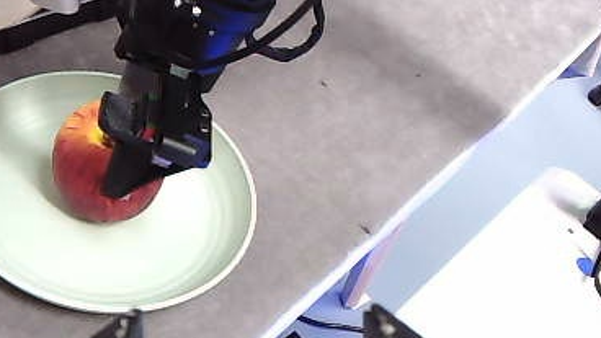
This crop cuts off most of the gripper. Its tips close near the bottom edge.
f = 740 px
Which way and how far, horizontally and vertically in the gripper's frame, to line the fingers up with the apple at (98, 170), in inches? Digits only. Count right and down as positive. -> -3.6, 2.9
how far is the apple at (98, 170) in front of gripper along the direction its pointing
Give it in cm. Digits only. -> 29.7
